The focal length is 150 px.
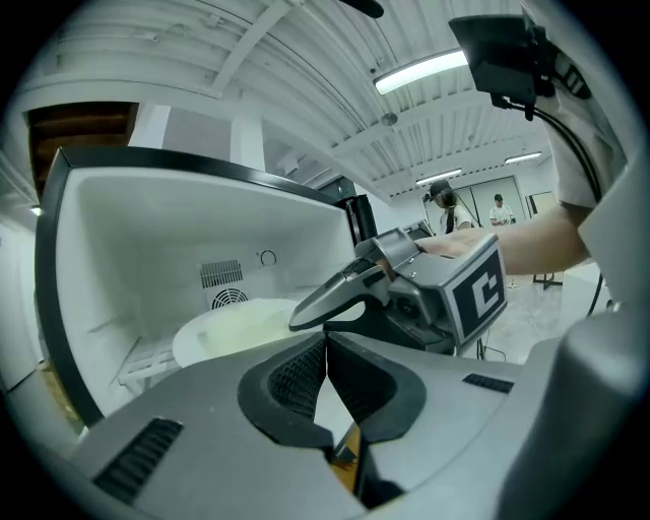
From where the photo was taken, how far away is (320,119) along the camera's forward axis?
2.215m

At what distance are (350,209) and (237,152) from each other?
1.705 metres

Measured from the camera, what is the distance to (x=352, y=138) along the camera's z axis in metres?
2.770

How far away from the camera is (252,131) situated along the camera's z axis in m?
1.393

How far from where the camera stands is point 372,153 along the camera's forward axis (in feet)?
11.447

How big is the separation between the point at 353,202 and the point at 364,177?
4779 mm

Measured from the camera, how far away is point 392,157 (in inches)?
147.29

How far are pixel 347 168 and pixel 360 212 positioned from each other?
3.872 meters

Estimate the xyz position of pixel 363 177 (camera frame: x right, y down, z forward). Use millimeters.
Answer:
(1170, -2524, 4292)

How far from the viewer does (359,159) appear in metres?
3.720

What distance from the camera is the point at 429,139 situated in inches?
114.58

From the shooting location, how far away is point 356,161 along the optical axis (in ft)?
12.519

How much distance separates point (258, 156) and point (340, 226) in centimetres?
169.7

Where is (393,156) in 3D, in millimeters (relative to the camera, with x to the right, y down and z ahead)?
(1969, -2949, 3705)

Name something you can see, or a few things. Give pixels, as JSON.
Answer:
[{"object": "plate", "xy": [239, 328]}]
